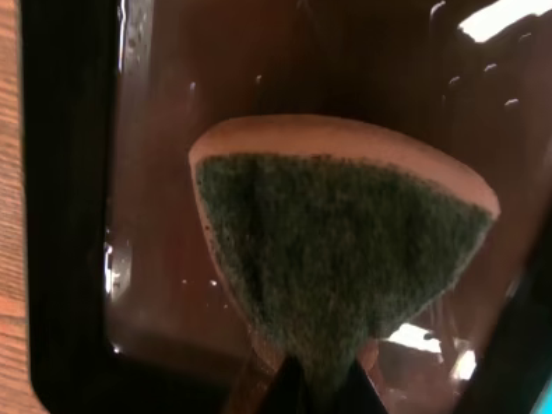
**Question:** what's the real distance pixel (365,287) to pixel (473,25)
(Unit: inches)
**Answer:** around 4.2 inches

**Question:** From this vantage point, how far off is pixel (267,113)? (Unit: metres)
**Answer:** around 0.171 metres

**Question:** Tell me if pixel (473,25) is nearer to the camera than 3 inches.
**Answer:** no

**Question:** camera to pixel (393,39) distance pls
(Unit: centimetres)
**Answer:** around 15.2 centimetres

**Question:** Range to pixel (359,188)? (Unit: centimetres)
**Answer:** around 9.0 centimetres

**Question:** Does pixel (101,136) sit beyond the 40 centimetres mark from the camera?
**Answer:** no

